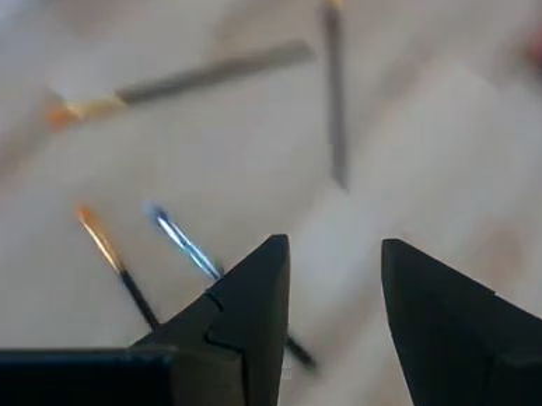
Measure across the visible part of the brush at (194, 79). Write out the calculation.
Physical span ≈ 17.3 cm
Edge pixels: (48, 119), (310, 48)
Span in the image = √((310 − 48)² + (119 − 48)²) = 271 px
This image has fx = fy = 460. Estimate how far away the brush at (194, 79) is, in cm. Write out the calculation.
Distance = focal length × physical span ÷ span in the image = 460 × 17.3 ÷ 271 = 29.4 cm
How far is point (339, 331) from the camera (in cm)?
27.6
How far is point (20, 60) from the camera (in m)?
0.28
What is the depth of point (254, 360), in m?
0.06
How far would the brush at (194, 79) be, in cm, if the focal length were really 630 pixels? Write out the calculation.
Distance = focal length × physical span ÷ span in the image = 630 × 17.3 ÷ 271 = 40.2 cm
